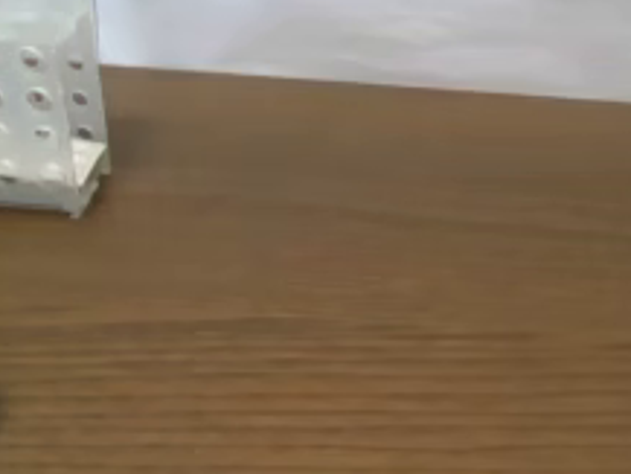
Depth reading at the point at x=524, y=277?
44.4 cm
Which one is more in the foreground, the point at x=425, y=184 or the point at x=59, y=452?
the point at x=59, y=452
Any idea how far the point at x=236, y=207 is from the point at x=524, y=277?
15.3 cm
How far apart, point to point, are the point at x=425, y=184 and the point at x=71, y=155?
18.1 cm
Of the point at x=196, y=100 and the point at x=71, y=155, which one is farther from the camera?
the point at x=196, y=100
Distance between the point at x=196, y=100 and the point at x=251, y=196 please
12.6 cm
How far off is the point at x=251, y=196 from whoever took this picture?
50.9 cm
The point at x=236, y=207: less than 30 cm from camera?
no
